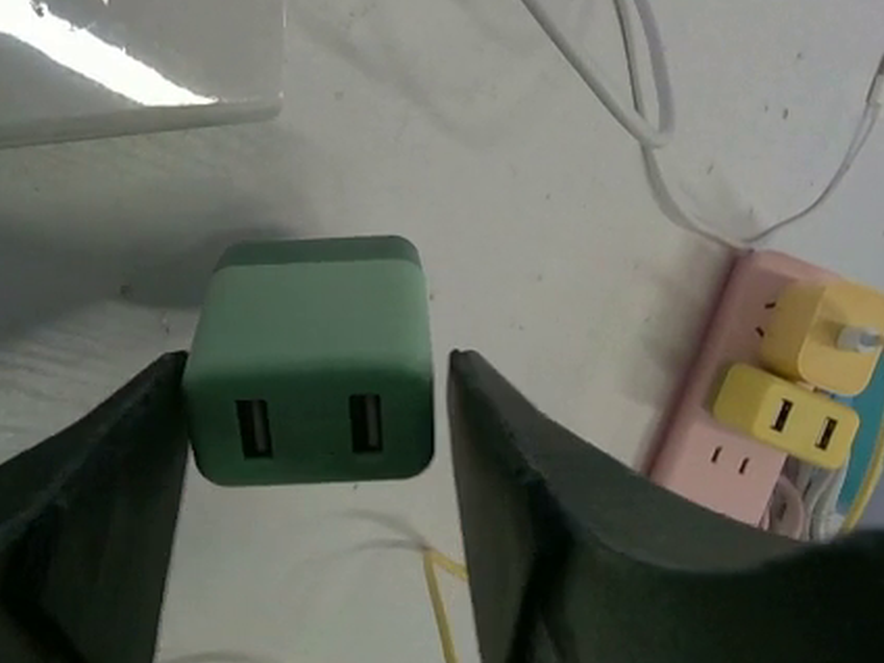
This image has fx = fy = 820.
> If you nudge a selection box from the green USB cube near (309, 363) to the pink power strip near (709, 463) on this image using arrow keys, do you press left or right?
Right.
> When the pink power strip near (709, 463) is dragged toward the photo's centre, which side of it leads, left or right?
Left.
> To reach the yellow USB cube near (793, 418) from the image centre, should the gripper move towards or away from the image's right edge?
Towards.
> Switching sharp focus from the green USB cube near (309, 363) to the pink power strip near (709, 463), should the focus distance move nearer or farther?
Farther.
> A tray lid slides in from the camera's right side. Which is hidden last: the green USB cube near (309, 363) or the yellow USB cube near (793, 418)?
The green USB cube.
